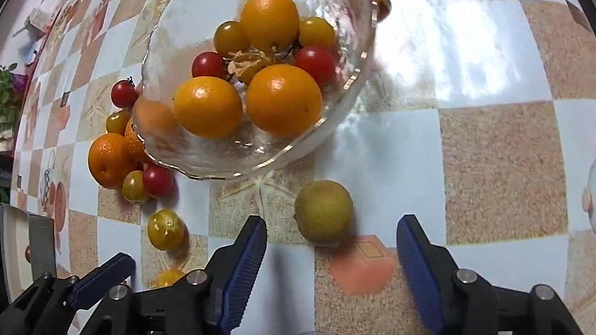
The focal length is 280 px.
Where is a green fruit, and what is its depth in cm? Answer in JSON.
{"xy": [323, 205], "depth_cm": 11.0}
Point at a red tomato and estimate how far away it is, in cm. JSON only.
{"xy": [315, 59], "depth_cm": 12.9}
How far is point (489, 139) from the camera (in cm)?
11.8
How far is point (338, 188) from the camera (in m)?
0.114
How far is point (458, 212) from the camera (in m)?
0.117
